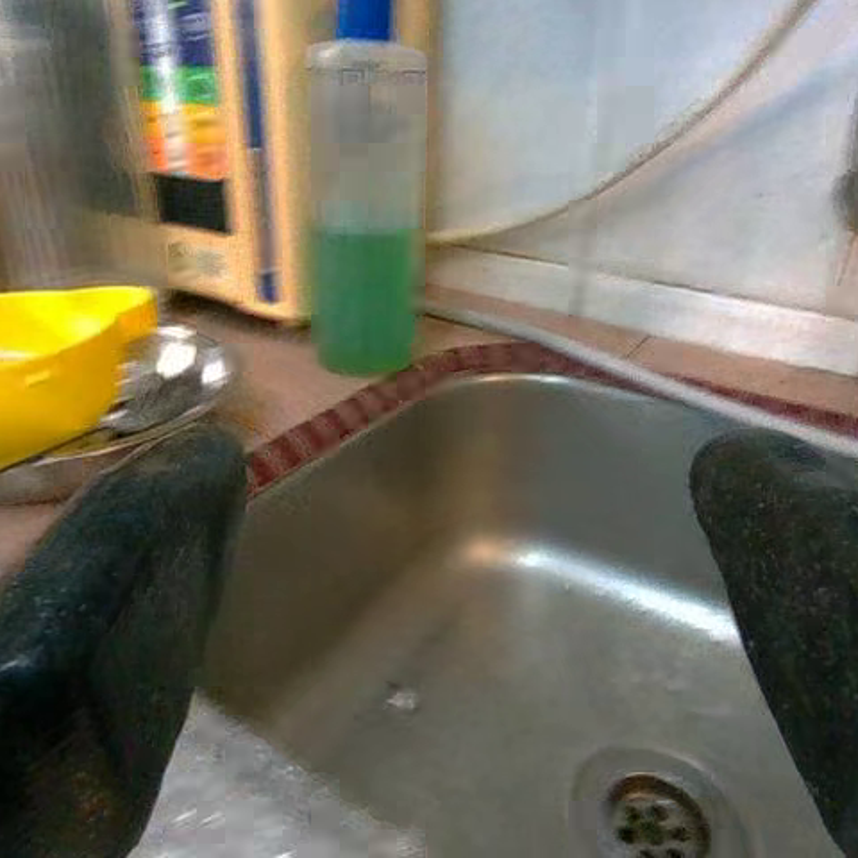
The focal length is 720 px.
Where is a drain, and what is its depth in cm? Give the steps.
Pixel: (658, 821)
Edge pixels: (610, 815), (703, 815)
Apparent size = 703 - 610 = 93 px
Real size ≈ 4.6 cm
Distance = focal length × real size / apparent size = 720 × 4.6 / 93 = 35.6 cm
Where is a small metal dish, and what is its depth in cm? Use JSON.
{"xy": [50, 478], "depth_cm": 27.8}
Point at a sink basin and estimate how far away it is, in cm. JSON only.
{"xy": [474, 624], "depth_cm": 45.1}
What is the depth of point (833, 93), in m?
0.391
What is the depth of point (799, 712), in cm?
7.5
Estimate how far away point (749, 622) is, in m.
0.085
